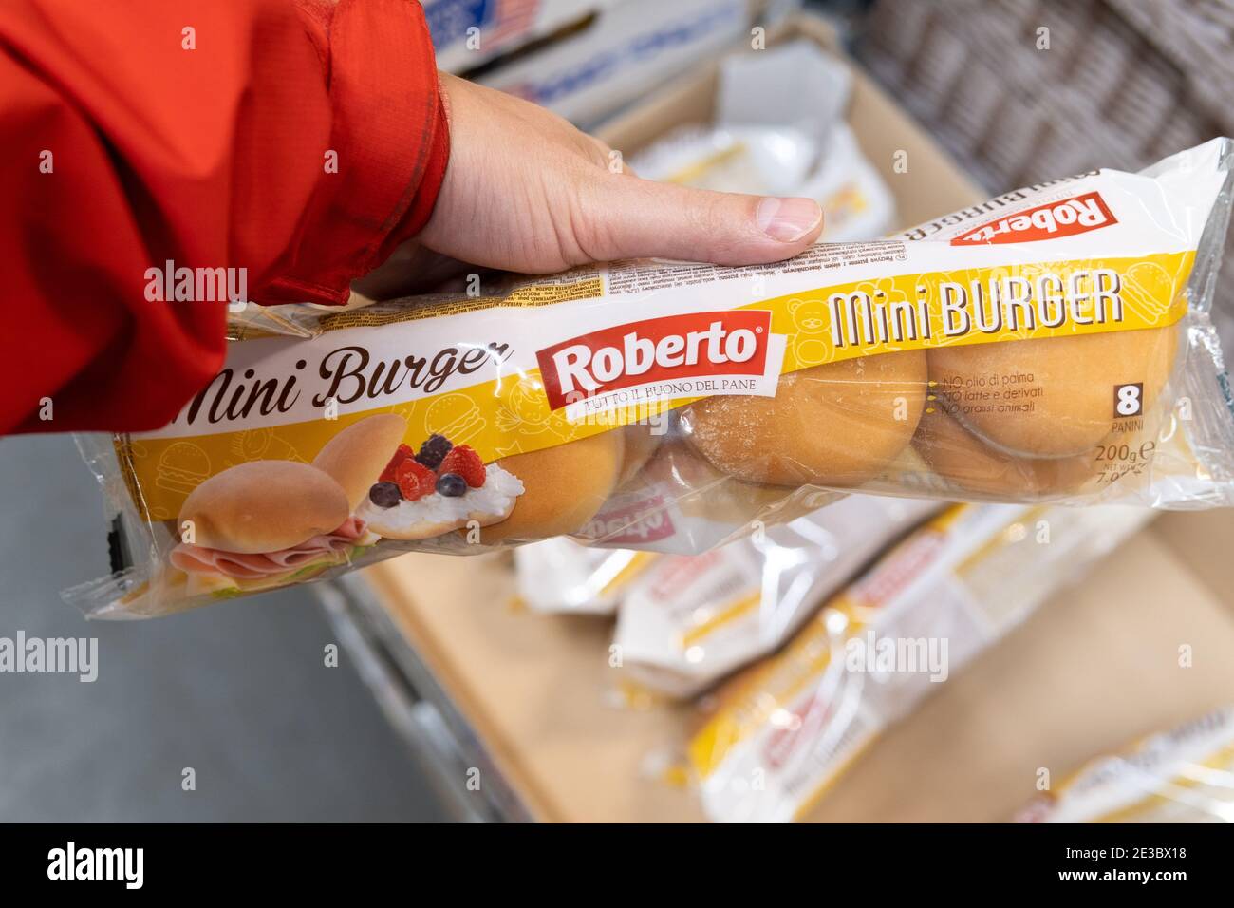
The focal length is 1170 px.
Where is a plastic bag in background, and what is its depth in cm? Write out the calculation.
Pixel: (887, 649)
Edges: (701, 793), (1127, 508)
Size in pixels = √((1127 - 701)² + (793 - 508)²) = 513 px
True size ≈ 24.7 cm
Distance = focal length × true size / size in pixels = 1170 × 24.7 / 513 = 56.3 cm
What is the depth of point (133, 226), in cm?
29.6
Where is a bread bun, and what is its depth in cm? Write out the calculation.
Pixel: (1052, 386)
Edges: (943, 401), (1170, 368)
Size in pixels = √((1170 - 943)² + (401 - 368)²) = 229 px
True size ≈ 6.7 cm
Distance = focal length × true size / size in pixels = 1170 × 6.7 / 229 = 34.2 cm
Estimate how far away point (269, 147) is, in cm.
31.8
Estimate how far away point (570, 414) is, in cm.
34.0
